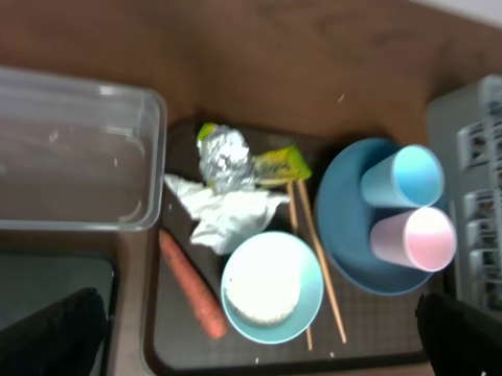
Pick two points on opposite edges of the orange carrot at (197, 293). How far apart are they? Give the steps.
Real size ≈ 13.3 cm
Endpoints: (159, 230), (222, 335)
Size in pixels = sqrt((222 - 159)^2 + (335 - 230)^2) = 122 px
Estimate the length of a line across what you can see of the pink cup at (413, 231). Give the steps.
Real size ≈ 6.6 cm
Endpoints: (413, 211), (413, 267)
Size in pixels = 267 - 211 = 56 px
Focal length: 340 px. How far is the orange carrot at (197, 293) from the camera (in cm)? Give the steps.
Distance from the camera = focal length * real size / size in pixels = 340 * 13.3 / 122 = 37.1 cm
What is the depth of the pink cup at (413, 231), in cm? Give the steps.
Distance from the camera = focal length * real size / size in pixels = 340 * 6.6 / 56 = 40.1 cm
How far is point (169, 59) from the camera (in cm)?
42.6
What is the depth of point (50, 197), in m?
0.36
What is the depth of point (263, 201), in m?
0.41
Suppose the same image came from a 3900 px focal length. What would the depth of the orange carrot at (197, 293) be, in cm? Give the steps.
Distance from the camera = focal length * real size / size in pixels = 3900 * 13.3 / 122 = 425.2 cm
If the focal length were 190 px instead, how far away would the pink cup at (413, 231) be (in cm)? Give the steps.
Distance from the camera = focal length * real size / size in pixels = 190 * 6.6 / 56 = 22.4 cm
